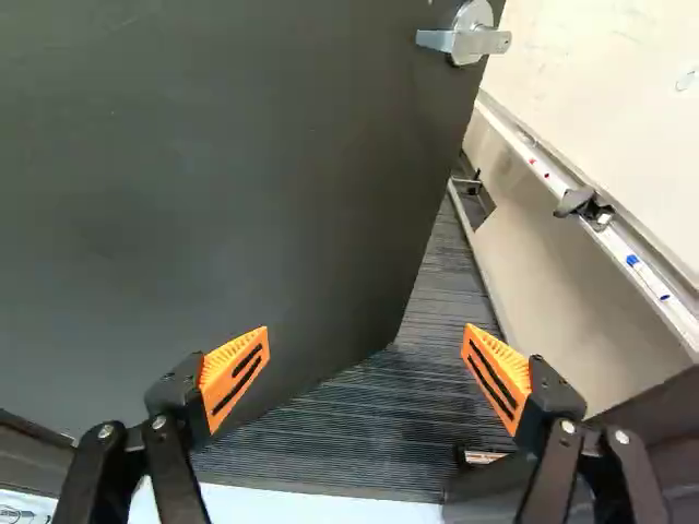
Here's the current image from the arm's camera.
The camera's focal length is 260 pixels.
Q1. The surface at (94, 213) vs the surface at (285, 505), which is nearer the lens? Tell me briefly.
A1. The surface at (94, 213).

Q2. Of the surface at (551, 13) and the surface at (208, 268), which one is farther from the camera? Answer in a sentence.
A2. The surface at (551, 13) is the farther one.

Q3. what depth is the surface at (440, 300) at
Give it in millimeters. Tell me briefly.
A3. Somewhere near 1314 millimetres.

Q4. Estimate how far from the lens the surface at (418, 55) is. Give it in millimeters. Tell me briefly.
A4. Looks like 393 millimetres.

